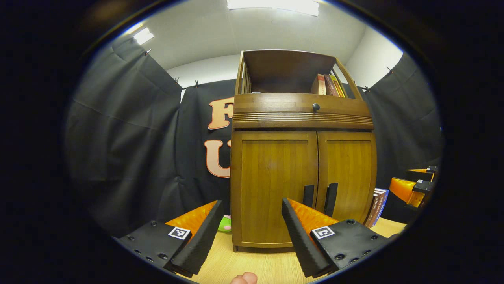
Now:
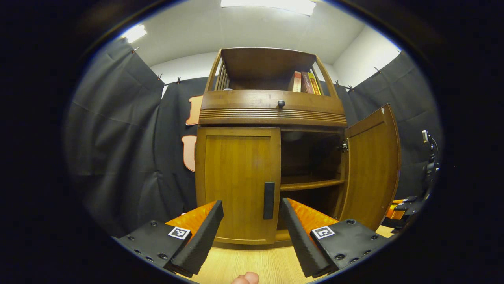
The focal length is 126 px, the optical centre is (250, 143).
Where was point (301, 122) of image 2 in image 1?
[334, 125]
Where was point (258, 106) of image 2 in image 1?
[293, 109]
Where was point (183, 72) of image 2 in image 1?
[200, 76]
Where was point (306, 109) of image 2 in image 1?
[337, 112]
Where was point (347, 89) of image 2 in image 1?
[364, 89]
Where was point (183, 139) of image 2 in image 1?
[206, 143]
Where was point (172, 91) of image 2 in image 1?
[191, 95]
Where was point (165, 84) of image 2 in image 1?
[183, 88]
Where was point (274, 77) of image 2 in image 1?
[296, 79]
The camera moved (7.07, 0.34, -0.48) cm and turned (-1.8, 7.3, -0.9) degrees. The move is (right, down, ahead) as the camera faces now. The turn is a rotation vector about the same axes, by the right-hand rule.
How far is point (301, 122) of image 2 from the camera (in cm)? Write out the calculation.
Match in image 1: (334, 125)
Lens distortion: too large to triangulate
Estimated depth ~ 40.1 cm
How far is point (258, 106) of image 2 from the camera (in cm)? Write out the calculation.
Match in image 1: (293, 109)
Lens distortion: too large to triangulate
Estimated depth ~ 41.5 cm
